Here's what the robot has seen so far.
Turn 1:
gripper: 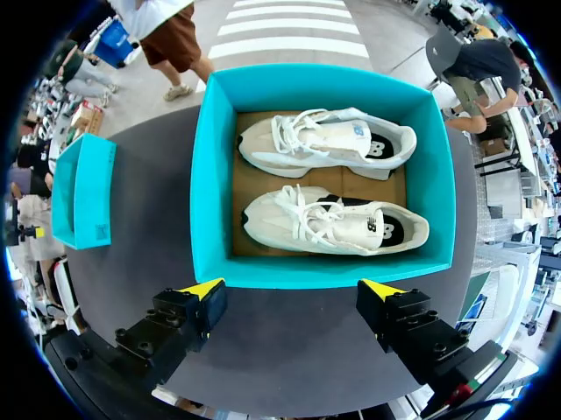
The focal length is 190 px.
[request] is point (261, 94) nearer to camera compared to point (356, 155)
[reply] No.
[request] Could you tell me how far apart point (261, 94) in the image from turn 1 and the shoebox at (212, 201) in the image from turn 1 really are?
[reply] 20.1 cm.
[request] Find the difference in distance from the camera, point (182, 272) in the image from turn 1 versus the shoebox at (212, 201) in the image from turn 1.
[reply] 9.2 cm.
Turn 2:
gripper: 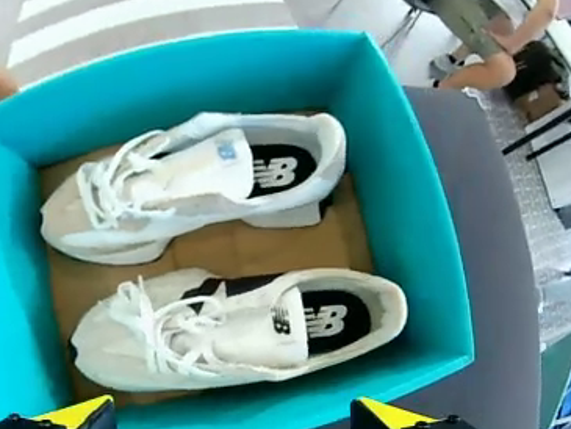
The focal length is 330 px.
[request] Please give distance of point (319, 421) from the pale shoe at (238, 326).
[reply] 8.9 cm.
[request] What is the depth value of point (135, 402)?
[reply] 26.5 cm.
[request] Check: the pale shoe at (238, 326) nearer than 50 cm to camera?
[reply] Yes.
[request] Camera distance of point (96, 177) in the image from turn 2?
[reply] 23.1 cm.
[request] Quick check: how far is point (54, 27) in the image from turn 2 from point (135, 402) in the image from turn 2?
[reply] 189.9 cm.
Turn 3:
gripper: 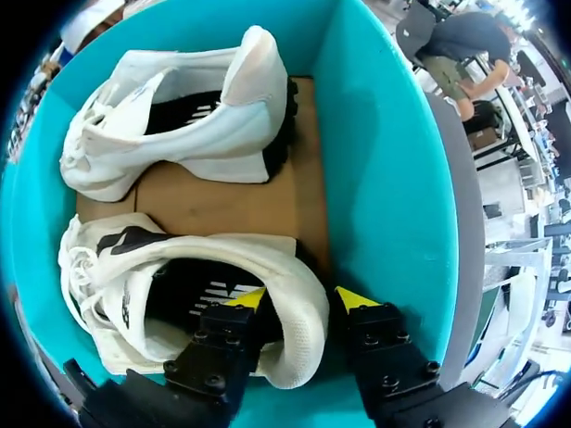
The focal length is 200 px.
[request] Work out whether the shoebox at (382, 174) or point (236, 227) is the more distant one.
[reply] Point (236, 227).
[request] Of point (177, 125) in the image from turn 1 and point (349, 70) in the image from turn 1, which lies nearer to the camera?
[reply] Point (349, 70) in the image from turn 1.
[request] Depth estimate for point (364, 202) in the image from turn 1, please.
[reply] 25.1 cm.
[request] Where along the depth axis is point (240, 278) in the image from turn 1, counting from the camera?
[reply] 21.0 cm.
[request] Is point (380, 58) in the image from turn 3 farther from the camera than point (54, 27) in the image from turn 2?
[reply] No.
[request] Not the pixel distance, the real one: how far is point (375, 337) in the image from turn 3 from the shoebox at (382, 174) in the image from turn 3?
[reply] 8.0 cm.
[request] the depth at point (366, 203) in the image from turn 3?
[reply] 11.2 cm.
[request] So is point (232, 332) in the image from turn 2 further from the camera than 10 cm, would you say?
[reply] Yes.
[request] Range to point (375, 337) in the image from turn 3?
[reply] 6.1 cm.
